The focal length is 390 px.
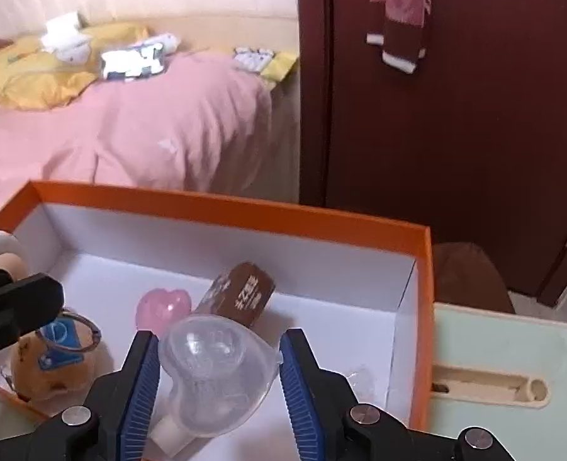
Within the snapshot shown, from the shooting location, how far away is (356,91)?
812mm

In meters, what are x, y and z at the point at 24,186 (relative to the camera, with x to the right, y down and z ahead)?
(-0.164, -0.030, 0.209)

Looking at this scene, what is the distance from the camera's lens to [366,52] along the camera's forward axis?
74.5 centimetres

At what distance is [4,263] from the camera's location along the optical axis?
4.40 inches

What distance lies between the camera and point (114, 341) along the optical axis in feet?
0.668

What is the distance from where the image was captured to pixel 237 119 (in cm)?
65.1

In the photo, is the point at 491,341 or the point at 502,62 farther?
the point at 502,62

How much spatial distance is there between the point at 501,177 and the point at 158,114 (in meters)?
0.730

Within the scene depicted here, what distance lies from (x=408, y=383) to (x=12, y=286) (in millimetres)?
153

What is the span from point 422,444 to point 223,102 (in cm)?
64.4

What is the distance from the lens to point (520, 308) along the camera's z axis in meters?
0.911

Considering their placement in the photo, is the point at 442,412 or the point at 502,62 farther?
the point at 502,62

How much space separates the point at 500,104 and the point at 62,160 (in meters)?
0.820

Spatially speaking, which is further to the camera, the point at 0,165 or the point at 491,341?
the point at 0,165

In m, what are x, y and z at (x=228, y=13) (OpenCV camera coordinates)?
(-0.110, -0.503, 0.794)

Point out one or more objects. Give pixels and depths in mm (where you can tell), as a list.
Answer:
- key ring (70, 336)
- dark red door (471, 65): 666 mm
- brown packet (237, 295): 185 mm
- bed (105, 140): 541 mm
- orange box (423, 317): 149 mm
- clear plastic case (216, 373)

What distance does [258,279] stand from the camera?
7.57 inches

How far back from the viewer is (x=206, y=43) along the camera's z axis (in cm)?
86.2
